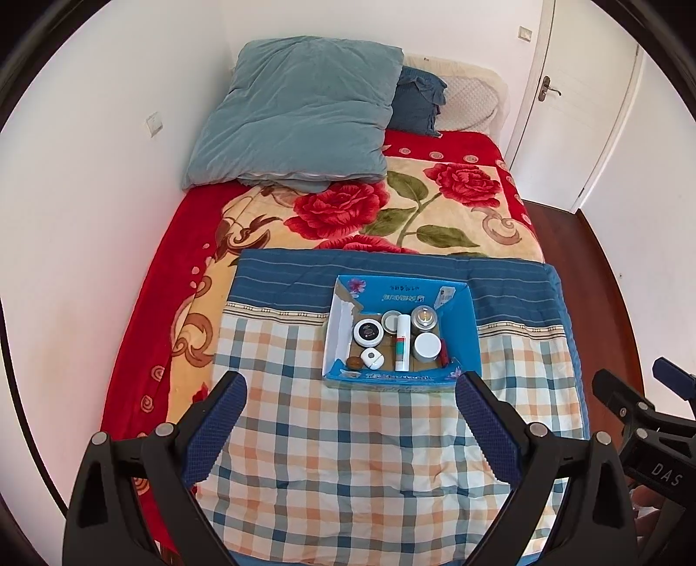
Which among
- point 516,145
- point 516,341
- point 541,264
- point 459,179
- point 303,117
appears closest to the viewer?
point 516,341

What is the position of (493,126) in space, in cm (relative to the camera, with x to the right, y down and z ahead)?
(86.7, -102.4, 120.5)

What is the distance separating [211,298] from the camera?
0.78 m

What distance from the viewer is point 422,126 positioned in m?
1.22

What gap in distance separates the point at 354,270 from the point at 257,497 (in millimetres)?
671

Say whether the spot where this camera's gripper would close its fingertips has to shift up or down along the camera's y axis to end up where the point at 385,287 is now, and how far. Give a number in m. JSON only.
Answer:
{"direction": "up", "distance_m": 0.057}

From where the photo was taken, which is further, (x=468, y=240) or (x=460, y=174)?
(x=460, y=174)

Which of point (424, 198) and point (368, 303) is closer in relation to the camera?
point (368, 303)

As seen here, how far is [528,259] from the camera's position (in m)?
0.79

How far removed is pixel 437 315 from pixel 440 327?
0.03m

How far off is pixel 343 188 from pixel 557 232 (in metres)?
1.72

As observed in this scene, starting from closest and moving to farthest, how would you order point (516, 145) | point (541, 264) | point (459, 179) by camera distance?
point (541, 264), point (459, 179), point (516, 145)

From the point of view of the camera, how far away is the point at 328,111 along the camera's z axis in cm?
89.7

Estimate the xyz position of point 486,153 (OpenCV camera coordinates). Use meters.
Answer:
(0.730, -0.760, 1.144)

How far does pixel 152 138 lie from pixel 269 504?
1.24 metres

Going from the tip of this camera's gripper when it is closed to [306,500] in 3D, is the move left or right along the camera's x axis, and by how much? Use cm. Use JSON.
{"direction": "left", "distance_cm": 9.6}

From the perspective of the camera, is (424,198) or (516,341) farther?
(424,198)

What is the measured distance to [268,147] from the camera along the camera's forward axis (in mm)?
873

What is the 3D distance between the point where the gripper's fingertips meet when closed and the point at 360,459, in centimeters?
51.8

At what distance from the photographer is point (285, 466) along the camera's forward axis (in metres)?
0.51

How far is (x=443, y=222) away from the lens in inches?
35.90

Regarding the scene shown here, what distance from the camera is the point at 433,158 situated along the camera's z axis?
114.0 cm

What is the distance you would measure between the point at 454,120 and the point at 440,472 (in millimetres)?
1636

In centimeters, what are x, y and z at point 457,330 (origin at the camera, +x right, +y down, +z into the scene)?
(26.8, 8.5, 62.2)

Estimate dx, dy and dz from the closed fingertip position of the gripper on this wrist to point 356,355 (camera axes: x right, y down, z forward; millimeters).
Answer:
(18, 112, 526)

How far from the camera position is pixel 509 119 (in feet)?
3.90

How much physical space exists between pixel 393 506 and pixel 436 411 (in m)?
0.25
